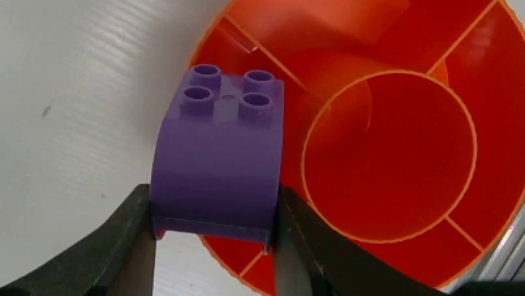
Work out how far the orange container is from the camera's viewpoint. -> Close to 10.1 inches.
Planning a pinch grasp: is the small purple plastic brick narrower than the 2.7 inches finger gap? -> Yep
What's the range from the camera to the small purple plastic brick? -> Around 5.0 inches.
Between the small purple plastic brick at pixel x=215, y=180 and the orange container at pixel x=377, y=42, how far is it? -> ~6.3 inches
